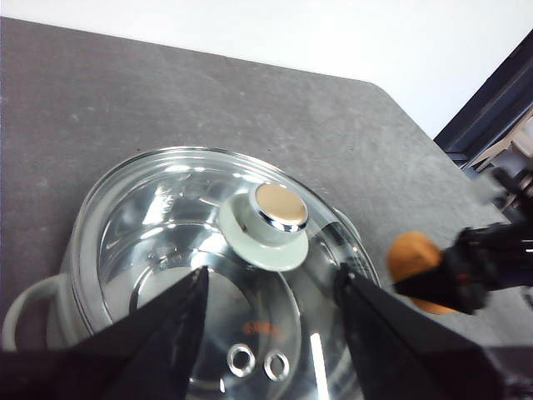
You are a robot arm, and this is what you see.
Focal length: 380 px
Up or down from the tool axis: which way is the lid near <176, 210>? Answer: Go down.
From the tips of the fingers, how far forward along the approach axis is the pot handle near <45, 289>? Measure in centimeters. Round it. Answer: Roughly 8cm.
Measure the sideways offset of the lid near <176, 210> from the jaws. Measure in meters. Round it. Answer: Probably 0.09m to the left.
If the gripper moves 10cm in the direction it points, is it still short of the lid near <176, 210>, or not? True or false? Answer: True
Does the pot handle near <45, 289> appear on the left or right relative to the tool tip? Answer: I'd say left.
